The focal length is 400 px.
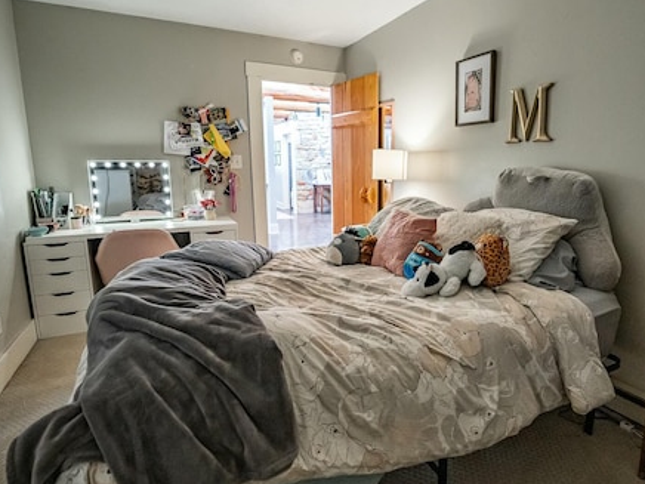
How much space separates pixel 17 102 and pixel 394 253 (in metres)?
3.02

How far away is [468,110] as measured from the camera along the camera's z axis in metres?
2.58

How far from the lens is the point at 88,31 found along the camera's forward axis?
344 centimetres

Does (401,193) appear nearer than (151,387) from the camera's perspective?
No

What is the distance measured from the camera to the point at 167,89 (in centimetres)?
370

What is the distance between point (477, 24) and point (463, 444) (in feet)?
8.15

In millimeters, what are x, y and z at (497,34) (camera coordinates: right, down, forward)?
(1097, -1290, 2318)

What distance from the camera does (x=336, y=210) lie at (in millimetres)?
4259

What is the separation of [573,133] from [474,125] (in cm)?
74

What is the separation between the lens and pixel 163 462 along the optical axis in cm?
97

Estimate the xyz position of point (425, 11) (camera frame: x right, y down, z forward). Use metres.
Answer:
(0.80, -1.78, 2.94)

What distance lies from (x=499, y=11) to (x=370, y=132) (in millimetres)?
1542

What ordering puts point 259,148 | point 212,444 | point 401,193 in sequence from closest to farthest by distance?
point 212,444 < point 401,193 < point 259,148

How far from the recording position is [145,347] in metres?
1.15

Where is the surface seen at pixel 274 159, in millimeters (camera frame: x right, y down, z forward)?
(-966, -1793, 8690)

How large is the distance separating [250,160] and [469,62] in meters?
2.30

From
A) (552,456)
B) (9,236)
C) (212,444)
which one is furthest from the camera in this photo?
(9,236)

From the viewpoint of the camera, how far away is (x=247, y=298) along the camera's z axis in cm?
171

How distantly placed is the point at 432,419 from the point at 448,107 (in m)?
2.28

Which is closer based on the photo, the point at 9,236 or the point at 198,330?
the point at 198,330

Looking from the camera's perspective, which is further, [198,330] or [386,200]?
[386,200]

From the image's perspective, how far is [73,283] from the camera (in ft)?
10.3

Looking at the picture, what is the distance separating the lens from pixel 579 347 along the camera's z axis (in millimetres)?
1417
